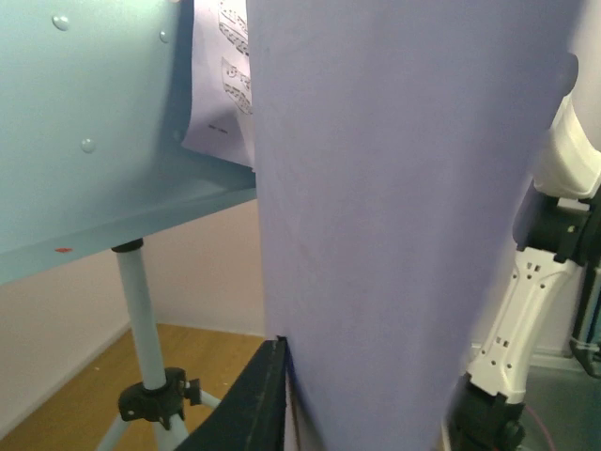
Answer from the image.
1. What's the range from the camera to the point at (x=51, y=293)? Round it. Answer in a sentence.
The camera is 71 cm from the point at (x=51, y=293).
2. Length of the straight line joining the point at (x=164, y=261) and the point at (x=273, y=417)? Round it. Answer in a sentence.
I'd say 93 cm.
3. Which object lies further away from the lens, the point at (x=566, y=313) or the point at (x=164, y=261)? Tell me briefly.
the point at (x=164, y=261)
4. Which is closer to where the photo was taken from, the point at (x=33, y=282) or the point at (x=525, y=303)? Answer in a sentence.
It's the point at (x=525, y=303).
5. Is the point at (x=76, y=172) more in the foreground than the point at (x=273, y=417)? (Y/N)
N
